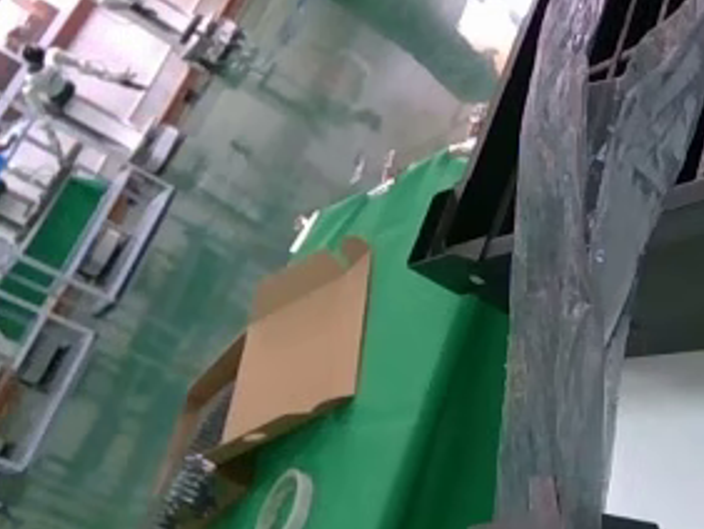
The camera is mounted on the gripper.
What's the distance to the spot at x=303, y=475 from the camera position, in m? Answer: About 1.083 m from the camera.
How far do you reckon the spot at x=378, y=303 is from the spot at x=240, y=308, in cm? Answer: Around 337.8 cm, point to point.
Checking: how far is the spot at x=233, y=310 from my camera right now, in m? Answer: Close to 4.547 m.
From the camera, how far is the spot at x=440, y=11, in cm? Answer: Approximately 406.7 cm.
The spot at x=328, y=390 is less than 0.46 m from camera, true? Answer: no
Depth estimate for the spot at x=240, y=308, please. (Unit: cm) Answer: The depth is 449.4 cm.
